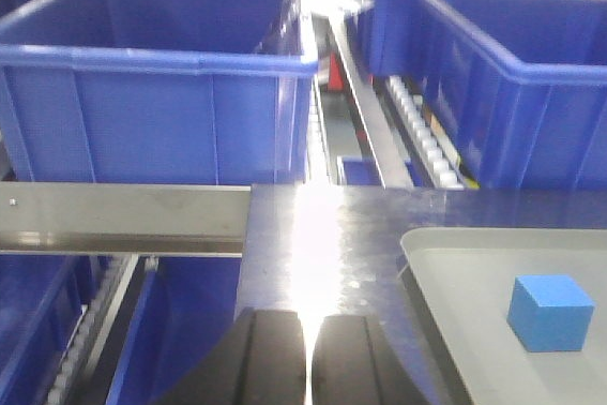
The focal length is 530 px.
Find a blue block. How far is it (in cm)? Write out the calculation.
Location: (550, 309)
Edge pixels: (550, 274), (550, 350)
Span in the image = 350 − 274 = 76 px
True span ≈ 4.8 cm
Distance from the camera = focal length × true span ÷ span in the image = 530 × 4.8 ÷ 76 = 33.5 cm
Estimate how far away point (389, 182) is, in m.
0.61
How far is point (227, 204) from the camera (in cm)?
59.7
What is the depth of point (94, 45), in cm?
82.1
